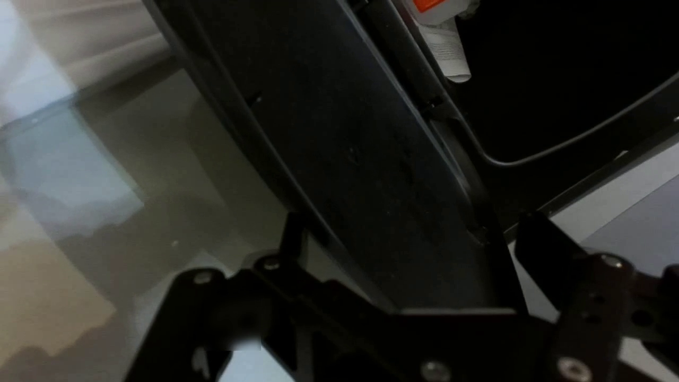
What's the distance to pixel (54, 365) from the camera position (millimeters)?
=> 136mm, roughly.
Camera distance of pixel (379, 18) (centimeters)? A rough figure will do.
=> Around 38cm.
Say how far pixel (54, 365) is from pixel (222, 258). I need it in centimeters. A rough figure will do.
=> That's roughly 11cm.
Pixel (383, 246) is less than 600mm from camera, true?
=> Yes
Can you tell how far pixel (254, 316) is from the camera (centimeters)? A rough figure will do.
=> Roughly 11cm from the viewpoint.
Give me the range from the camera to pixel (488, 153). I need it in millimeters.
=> I'd say 463mm.
